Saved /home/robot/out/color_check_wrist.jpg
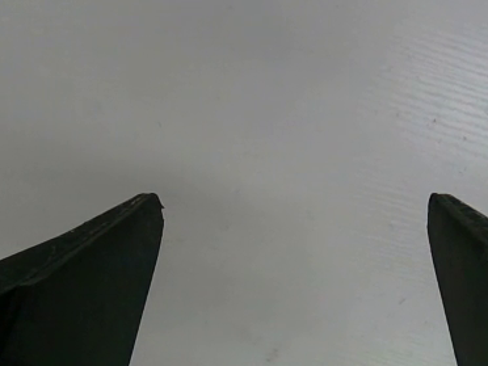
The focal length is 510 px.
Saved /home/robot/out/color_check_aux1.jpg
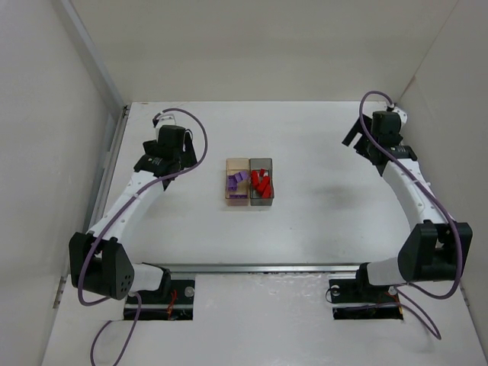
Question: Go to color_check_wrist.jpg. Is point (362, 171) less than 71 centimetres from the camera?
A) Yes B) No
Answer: A

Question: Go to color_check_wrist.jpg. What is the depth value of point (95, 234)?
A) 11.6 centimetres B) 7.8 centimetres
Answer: A

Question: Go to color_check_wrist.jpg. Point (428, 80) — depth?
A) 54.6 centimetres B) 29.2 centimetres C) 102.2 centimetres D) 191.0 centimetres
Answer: B

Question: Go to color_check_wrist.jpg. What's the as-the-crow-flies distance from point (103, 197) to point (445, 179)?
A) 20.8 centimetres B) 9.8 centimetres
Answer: A

